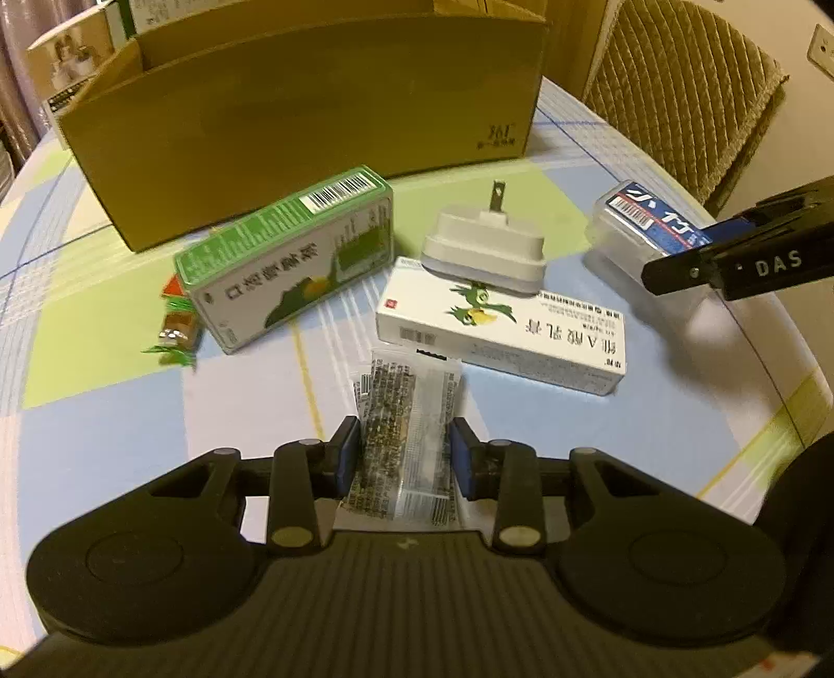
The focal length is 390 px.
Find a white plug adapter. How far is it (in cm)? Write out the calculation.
Location: (485, 245)
Endpoints: (438, 219), (542, 245)
Span in pixels = √((542 − 438)² + (245 − 219)²) = 107 px
Actual span ≈ 5.3 cm
Depth = focal length × actual span ÷ span in pixels = 390 × 5.3 ÷ 107 = 19.3 cm
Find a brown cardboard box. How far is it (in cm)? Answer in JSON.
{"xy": [221, 111], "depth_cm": 18.4}
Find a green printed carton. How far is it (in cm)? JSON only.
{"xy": [296, 250], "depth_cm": 17.7}
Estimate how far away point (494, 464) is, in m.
0.10
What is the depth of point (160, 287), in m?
0.22
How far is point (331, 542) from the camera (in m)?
0.06
